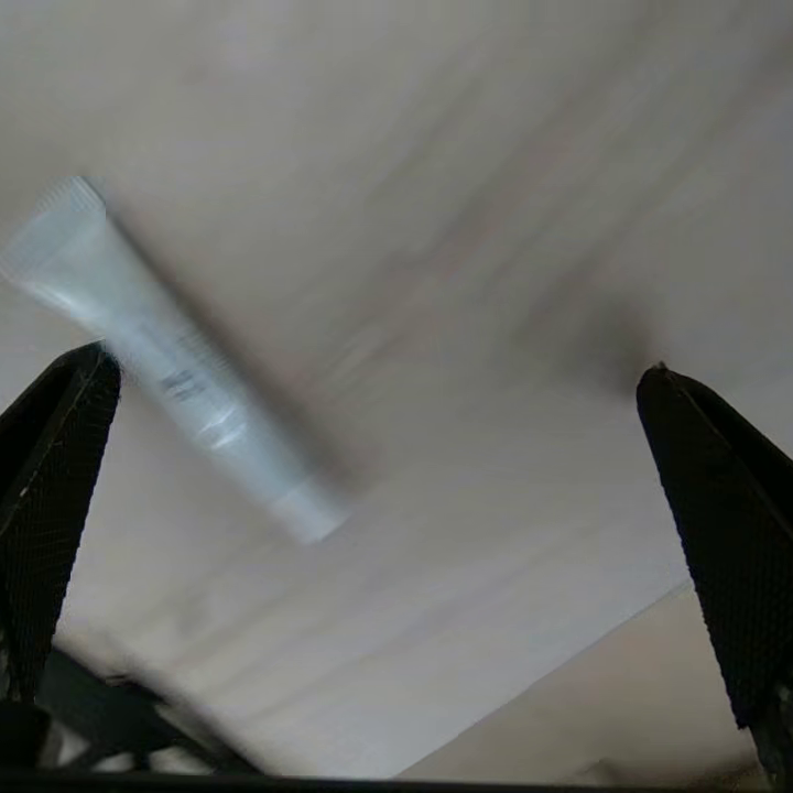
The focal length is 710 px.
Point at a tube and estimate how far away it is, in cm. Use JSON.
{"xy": [164, 352], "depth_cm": 12.4}
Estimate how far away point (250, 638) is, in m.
0.150
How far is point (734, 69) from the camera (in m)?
0.104
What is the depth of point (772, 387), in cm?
12.2
